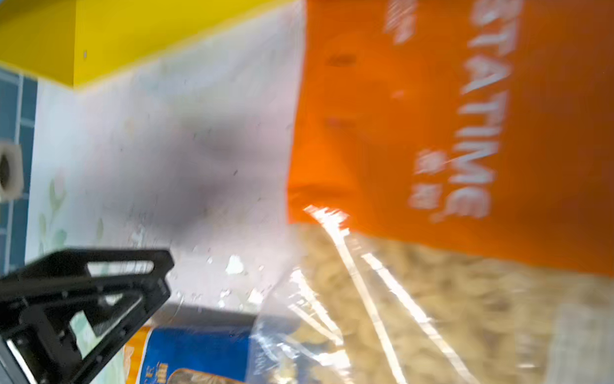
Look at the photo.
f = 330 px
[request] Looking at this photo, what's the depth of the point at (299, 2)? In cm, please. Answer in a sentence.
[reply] The depth at the point at (299, 2) is 29.5 cm.
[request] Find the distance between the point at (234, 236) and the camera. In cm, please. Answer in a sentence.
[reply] Judging by eye, the point at (234, 236) is 30.3 cm from the camera.
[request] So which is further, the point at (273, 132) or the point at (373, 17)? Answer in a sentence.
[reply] Given the point at (273, 132) and the point at (373, 17), the farther one from the lens is the point at (273, 132).
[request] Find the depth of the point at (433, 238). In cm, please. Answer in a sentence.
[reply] The point at (433, 238) appears at a camera distance of 17.7 cm.
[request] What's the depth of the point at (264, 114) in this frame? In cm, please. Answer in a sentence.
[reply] From the lens, the point at (264, 114) is about 30.1 cm away.
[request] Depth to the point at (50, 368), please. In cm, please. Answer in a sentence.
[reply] From where the picture was taken, the point at (50, 368) is about 13.7 cm away.
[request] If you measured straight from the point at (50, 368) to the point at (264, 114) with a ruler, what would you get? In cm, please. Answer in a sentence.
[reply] The segment joining the point at (50, 368) and the point at (264, 114) has a length of 22.8 cm.
